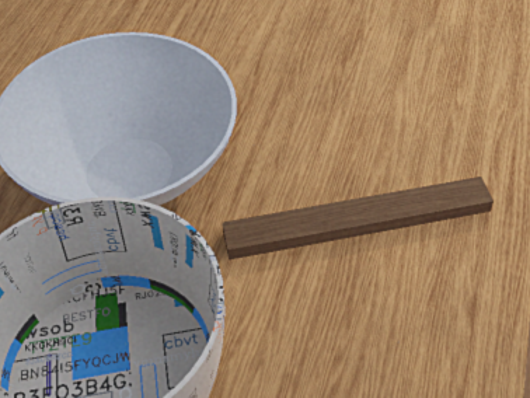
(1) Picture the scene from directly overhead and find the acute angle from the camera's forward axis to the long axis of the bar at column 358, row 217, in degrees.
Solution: 81 degrees
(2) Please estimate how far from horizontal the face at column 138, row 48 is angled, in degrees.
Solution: 68 degrees
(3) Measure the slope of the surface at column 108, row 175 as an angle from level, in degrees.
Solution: 0 degrees
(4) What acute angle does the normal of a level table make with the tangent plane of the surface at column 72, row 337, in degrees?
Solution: 90 degrees
